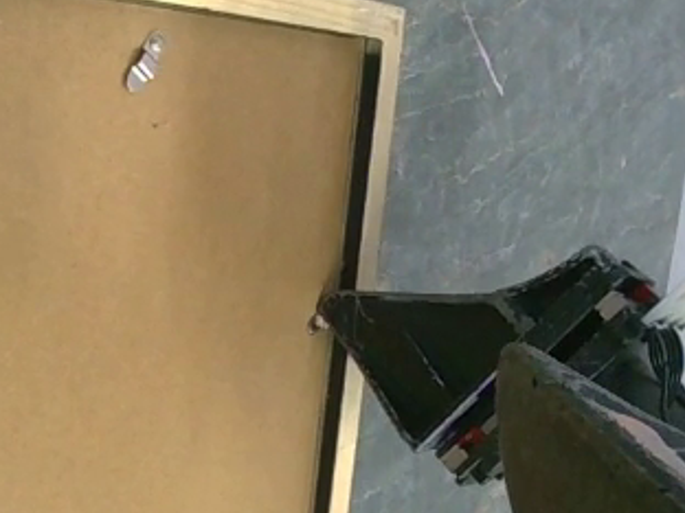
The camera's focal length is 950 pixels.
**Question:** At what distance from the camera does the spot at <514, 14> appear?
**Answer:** About 20.5 in.

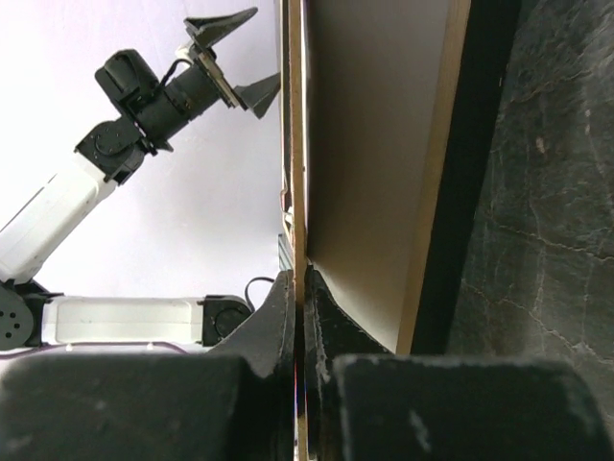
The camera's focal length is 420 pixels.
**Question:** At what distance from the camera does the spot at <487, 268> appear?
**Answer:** About 7.0 in.

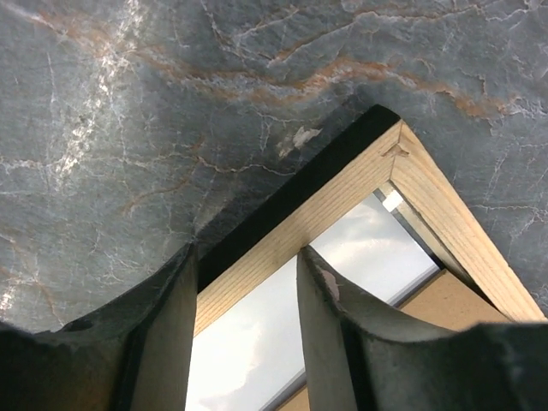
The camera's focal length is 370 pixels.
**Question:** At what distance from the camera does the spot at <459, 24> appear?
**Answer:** About 5.1 in.

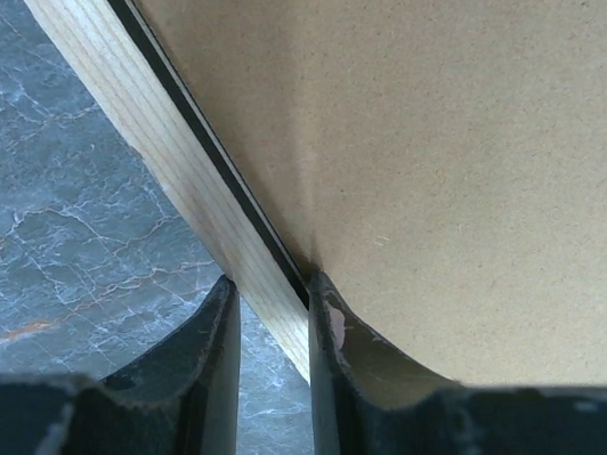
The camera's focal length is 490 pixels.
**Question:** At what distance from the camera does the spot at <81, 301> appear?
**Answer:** About 6.6 in.

